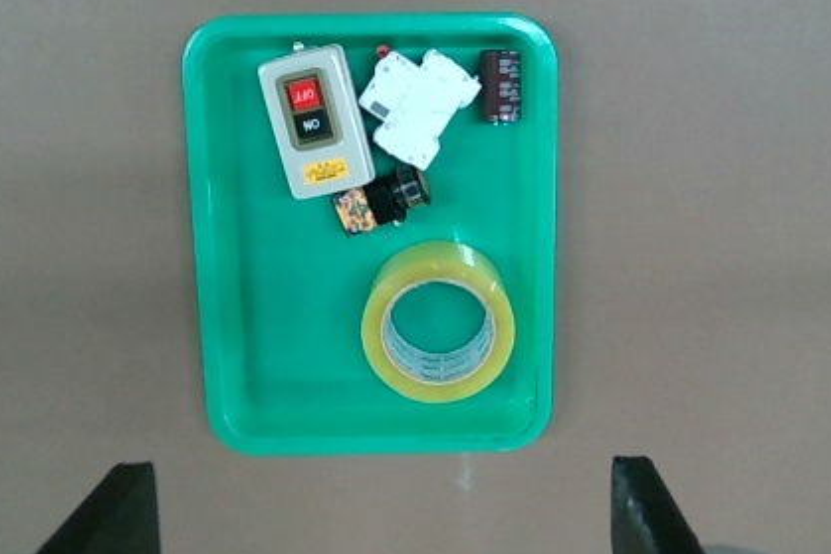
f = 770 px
1. Let me know whether the green tray exceeds 5.2 inches in width. Answer yes or no.
yes
